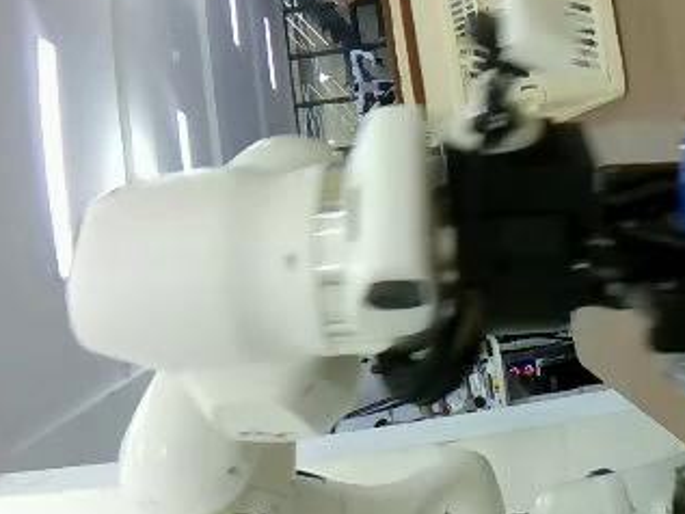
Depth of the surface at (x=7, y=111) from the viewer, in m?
2.884m.
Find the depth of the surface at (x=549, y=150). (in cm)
30.7cm.
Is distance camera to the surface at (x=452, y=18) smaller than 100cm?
Yep.
